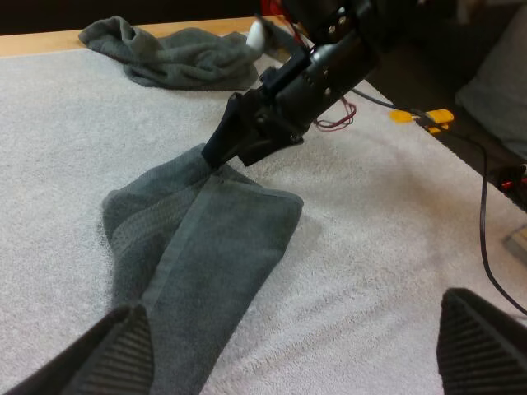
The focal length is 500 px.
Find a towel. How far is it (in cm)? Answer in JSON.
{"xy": [191, 58], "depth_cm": 70.4}
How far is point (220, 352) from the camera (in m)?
0.422
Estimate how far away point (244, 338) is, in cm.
44.6
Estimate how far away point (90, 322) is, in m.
0.422
